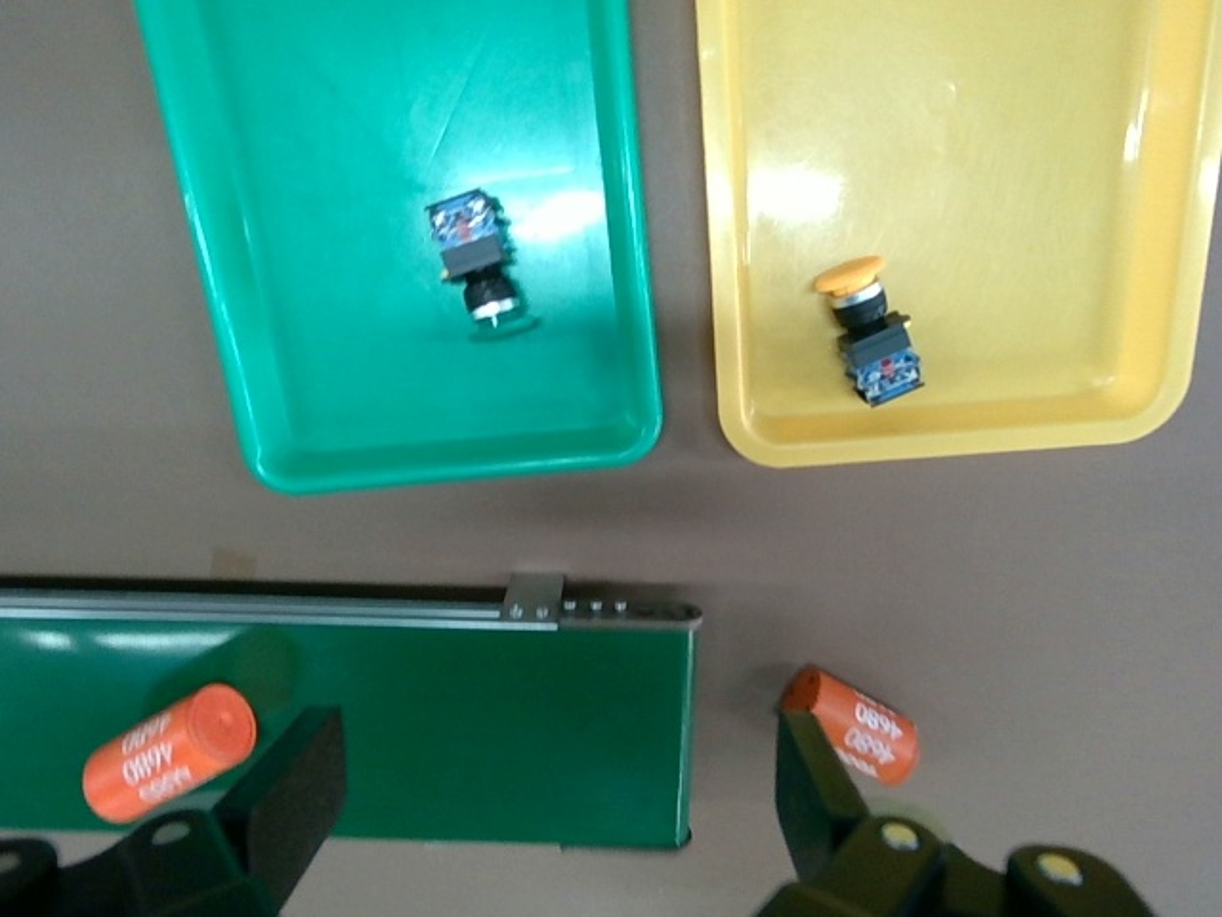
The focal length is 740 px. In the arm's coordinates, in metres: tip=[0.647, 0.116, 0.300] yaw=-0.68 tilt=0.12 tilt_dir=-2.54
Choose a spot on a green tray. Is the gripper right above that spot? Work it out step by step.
Green tray: at (325, 119)
Spot straight below the gripper: (609, 452)
Offset right in the image ≈ -0.158 m
Offset up in the image ≈ 0.190 m
Image right, in the arm's axes = (cos(yaw), sin(yaw)) = (cos(-0.68), sin(-0.68)) = (0.778, -0.629)
Image up, in the arm's axes = (-sin(yaw), cos(yaw)) = (0.629, 0.778)
Move = offset right × image right + offset up × image up = -0.158 × (0.778, -0.629) + 0.190 × (0.629, 0.778) = (-0.003, 0.247) m
Target = tip + move = (0.647, 0.116) + (-0.003, 0.247) = (0.644, 0.363) m
Length of the move = √((-0.003)² + 0.247²) = 0.247 m
Lined up (within 0.02 m)? 0.247 ≥ 0.02, so no
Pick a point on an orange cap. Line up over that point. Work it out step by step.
Orange cap: at (201, 736)
Spot straight below the gripper: (609, 452)
Offset right in the image ≈ -0.228 m
Offset up in the image ≈ -0.147 m
Image right, in the arm's axes = (cos(yaw), sin(yaw)) = (cos(-0.68), sin(-0.68)) = (0.778, -0.629)
Image up, in the arm's axes = (-sin(yaw), cos(yaw)) = (0.629, 0.778)
Move = offset right × image right + offset up × image up = -0.228 × (0.778, -0.629) + (-0.147) × (0.629, 0.778) = (-0.270, 0.029) m
Target = tip + move = (0.647, 0.116) + (-0.270, 0.029) = (0.377, 0.145) m
Length of the move = √((-0.270)² + 0.029²) = 0.272 m
Lined up before moving (within 0.02 m)? 0.272 ≥ 0.02, so no
